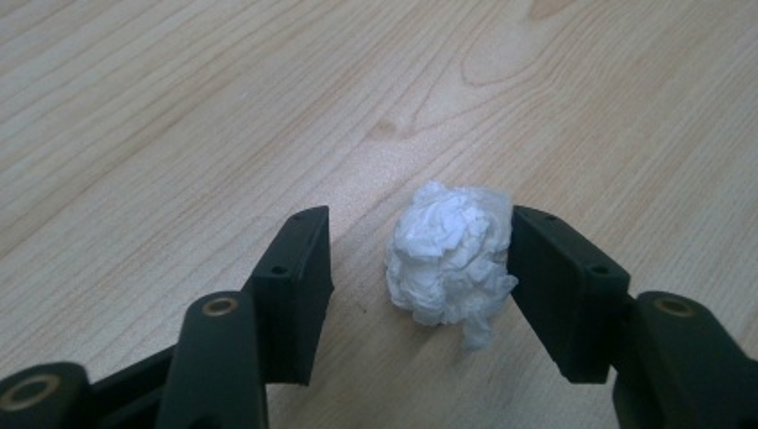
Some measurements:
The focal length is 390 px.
**Depth estimate for the crumpled white paper ball, please. Give it in cm. Answer in JSON.**
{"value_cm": 8.4}

**What gripper opening do I need for the crumpled white paper ball, in cm? Answer in JSON.**
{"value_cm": 3.1}

